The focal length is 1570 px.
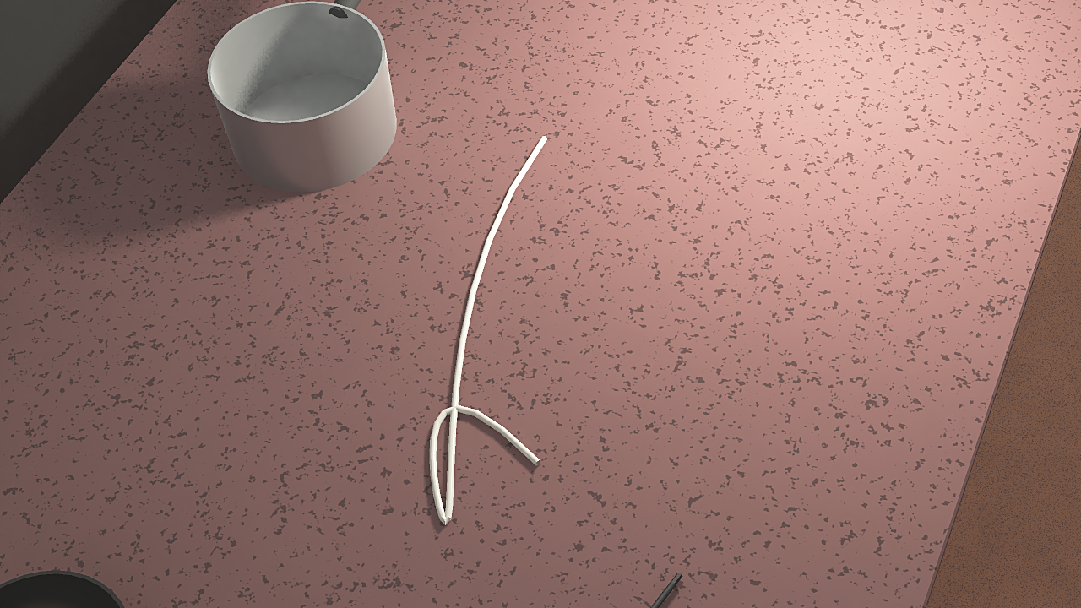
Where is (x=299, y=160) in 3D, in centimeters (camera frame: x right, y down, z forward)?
(-22.6, -13.5, 147.7)

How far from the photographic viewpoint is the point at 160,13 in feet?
6.18

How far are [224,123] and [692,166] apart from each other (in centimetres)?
44.8

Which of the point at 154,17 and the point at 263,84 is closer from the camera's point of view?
the point at 263,84

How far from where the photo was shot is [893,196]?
4.785 feet

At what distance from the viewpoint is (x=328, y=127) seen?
1.45 meters

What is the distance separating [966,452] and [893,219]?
257mm

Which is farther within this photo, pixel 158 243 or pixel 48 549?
pixel 158 243

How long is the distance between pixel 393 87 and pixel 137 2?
16.62 inches

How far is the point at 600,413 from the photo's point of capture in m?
1.33

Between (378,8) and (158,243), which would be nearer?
(158,243)

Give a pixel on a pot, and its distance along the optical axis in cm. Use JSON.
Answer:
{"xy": [303, 83], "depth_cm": 160.5}

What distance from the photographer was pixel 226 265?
1.46m

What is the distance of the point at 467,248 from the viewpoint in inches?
57.22

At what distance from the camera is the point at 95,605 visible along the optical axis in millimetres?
1212

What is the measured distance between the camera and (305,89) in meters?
1.60

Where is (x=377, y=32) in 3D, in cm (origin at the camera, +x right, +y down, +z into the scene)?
(-15.7, -26.0, 150.8)

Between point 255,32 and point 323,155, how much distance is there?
16.5cm
